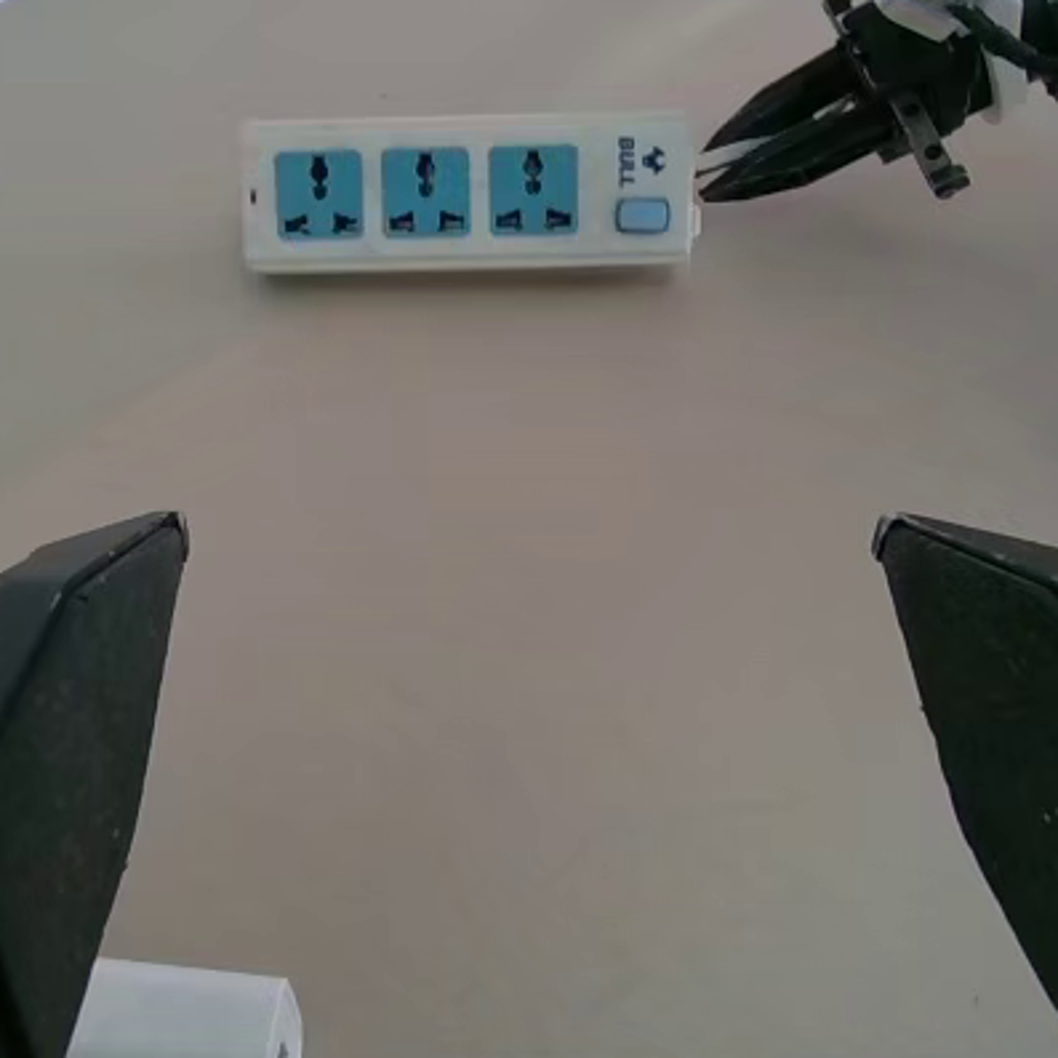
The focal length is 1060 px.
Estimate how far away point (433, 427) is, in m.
0.34
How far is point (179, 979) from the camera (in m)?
0.18
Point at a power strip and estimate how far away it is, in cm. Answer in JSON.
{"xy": [433, 193], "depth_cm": 38.4}
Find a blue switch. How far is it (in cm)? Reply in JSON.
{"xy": [638, 214], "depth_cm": 38.8}
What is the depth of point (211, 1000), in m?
0.18
